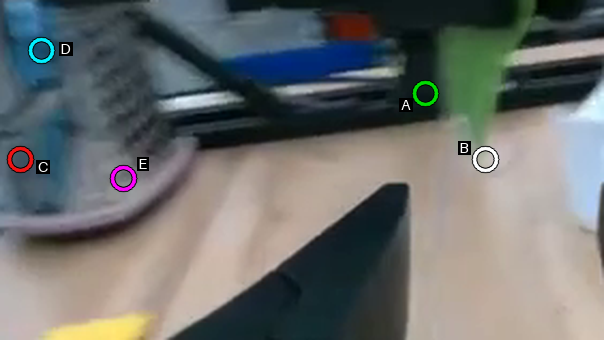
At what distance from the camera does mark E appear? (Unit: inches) approximately 22.6 in
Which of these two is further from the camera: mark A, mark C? mark A
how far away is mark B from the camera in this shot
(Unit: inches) approximately 22.0 in
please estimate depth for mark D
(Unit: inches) approximately 20.8 in
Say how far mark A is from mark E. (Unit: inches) approximately 10.8 in
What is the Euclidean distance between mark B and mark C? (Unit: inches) approximately 14.0 in
